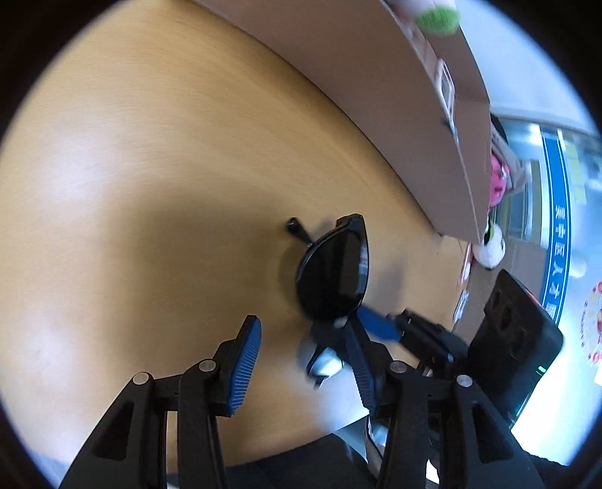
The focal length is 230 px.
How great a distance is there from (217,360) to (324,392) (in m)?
0.17

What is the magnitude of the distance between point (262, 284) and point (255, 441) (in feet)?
0.53

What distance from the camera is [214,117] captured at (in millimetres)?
93

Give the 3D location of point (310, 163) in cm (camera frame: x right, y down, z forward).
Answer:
(0.6, -5.6, 13.6)

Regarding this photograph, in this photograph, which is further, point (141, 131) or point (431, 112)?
point (431, 112)

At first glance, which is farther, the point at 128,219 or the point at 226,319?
the point at 226,319

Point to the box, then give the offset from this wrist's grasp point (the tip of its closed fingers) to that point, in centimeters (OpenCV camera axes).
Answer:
[376,94], offset (4.6, -13.1, -2.1)

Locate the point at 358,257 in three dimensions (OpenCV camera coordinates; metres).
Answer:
(0.034, 0.002, 0.132)

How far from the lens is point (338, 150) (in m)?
0.15

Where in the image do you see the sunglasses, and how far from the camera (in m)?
[335,271], 0.129 m

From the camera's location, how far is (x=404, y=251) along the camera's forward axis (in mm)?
241

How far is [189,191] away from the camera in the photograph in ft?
0.31

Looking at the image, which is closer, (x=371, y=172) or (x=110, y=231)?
(x=110, y=231)

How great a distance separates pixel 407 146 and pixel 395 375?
0.16 meters

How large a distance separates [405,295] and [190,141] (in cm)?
27.8

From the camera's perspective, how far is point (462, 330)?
64.3 centimetres

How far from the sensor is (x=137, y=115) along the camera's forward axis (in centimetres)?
6.9

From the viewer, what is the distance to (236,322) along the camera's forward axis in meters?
0.13

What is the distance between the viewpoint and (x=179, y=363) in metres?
0.11
